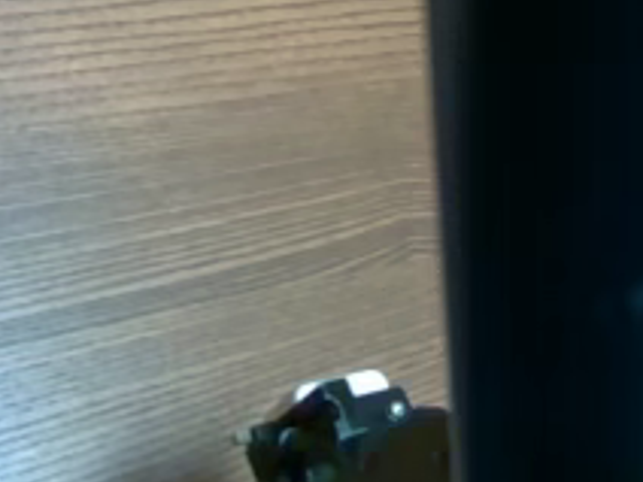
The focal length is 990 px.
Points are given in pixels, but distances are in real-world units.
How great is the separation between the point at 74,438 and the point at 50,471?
0.015 metres

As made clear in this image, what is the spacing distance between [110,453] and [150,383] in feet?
0.108

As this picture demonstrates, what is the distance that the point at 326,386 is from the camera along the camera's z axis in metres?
0.330

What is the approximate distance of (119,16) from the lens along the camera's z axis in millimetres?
501

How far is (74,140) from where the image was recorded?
1.522ft

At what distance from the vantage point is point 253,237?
0.493 meters

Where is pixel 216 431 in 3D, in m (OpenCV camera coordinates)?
(-0.042, 0.082, 0.447)

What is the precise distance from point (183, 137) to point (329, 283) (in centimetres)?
9.8

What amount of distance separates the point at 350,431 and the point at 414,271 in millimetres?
232

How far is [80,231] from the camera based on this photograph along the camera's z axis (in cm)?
45.0

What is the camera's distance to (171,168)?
19.04 inches

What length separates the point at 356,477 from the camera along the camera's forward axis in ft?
0.843

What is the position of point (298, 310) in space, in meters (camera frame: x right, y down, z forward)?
(-0.008, 0.034, 0.492)

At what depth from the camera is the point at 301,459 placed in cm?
32.4

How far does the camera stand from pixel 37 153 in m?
0.454

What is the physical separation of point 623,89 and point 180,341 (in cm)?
42.1

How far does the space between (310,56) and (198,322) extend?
0.172 meters

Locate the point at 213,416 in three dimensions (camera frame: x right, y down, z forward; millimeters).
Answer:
(-43, 76, 450)
